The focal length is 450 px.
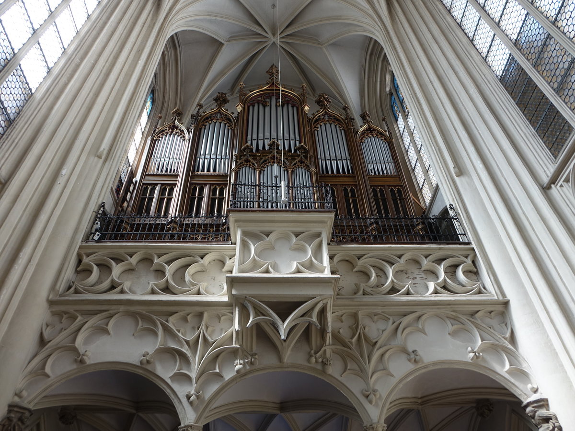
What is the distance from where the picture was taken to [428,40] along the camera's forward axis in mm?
8406

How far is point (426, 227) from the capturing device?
777cm

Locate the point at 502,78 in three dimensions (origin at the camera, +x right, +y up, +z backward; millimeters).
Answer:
(3204, 2035, -6684)

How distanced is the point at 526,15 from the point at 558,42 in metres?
1.02

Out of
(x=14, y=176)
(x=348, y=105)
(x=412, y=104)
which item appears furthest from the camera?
(x=348, y=105)

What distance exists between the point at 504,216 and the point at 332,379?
2.97m

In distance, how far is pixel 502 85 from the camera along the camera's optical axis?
21.7 ft

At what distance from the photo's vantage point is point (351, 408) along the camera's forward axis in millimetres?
5656

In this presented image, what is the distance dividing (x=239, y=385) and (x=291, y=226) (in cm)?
211

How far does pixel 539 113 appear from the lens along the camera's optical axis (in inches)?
230

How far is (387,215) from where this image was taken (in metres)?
8.60

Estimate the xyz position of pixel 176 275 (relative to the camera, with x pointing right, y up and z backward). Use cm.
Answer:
(-147, -79, -592)

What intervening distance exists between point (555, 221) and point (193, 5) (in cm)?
937

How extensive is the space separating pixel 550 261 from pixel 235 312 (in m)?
3.59

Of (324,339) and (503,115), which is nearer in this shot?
(324,339)

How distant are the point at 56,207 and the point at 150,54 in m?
4.20

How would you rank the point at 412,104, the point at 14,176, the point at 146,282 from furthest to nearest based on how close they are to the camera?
the point at 412,104
the point at 146,282
the point at 14,176

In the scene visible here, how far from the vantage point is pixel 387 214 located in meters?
8.66

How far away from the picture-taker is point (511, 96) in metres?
6.43

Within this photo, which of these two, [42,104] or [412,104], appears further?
[412,104]

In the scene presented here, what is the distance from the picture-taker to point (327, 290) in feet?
16.9

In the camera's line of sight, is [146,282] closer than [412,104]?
Yes

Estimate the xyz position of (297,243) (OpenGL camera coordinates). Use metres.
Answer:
(0.13, -0.36, -5.81)
